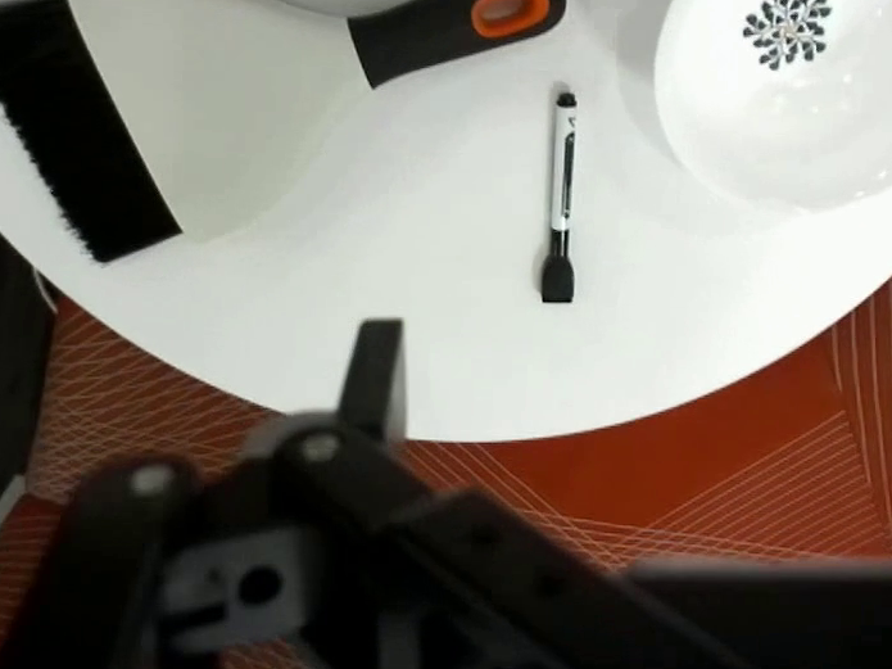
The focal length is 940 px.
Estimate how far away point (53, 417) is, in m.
0.962
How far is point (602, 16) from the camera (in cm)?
46.6
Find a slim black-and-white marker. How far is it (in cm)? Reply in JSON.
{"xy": [558, 269], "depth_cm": 52.5}
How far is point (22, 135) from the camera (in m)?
0.469
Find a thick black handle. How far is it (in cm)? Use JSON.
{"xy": [502, 5], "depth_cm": 44.3}
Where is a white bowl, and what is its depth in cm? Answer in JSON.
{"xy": [815, 73], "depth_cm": 47.5}
